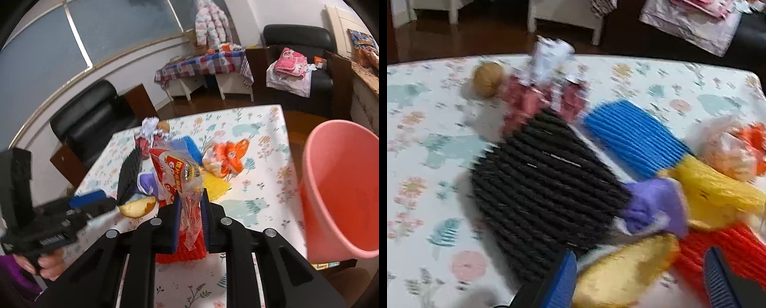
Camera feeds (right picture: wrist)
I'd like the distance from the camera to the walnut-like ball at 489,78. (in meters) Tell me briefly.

The camera is 0.279 metres from the walnut-like ball at 489,78.

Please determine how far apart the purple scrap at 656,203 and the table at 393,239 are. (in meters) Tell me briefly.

It's about 0.177 metres.

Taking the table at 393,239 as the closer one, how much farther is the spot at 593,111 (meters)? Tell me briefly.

by 0.084 metres

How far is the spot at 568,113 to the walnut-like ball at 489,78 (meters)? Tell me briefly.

Estimated: 0.087 metres.

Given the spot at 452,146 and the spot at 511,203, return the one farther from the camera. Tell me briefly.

The spot at 452,146.

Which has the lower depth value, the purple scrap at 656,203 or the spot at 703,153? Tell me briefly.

It looks like the purple scrap at 656,203 is nearer.

